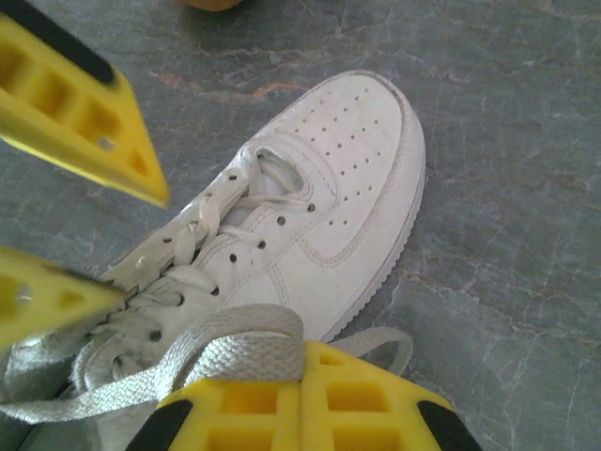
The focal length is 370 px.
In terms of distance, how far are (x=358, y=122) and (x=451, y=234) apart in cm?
8.5

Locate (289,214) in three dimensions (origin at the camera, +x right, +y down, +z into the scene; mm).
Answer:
(-6, -3, 155)

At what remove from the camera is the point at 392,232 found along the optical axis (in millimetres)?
179

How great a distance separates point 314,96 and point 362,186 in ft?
0.180

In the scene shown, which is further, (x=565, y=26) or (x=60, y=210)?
(x=60, y=210)

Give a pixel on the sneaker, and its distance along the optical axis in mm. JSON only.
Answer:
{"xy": [346, 188], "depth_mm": 162}

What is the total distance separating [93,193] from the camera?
264 mm

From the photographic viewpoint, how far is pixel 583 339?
0.178m

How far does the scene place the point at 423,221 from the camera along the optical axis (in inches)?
8.26

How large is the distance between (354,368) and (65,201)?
0.271 meters

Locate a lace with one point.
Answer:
[235, 343]

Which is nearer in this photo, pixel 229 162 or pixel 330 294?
pixel 330 294

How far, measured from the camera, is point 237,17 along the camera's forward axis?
280mm

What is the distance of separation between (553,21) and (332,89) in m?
0.158

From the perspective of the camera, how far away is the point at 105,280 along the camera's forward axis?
13.1 centimetres

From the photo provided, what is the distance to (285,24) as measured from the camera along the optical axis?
26.8 cm

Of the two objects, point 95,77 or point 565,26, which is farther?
point 565,26

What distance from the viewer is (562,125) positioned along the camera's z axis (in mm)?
208

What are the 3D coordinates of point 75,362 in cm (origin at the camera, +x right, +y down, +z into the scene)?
(-7.3, 4.4, 11.6)
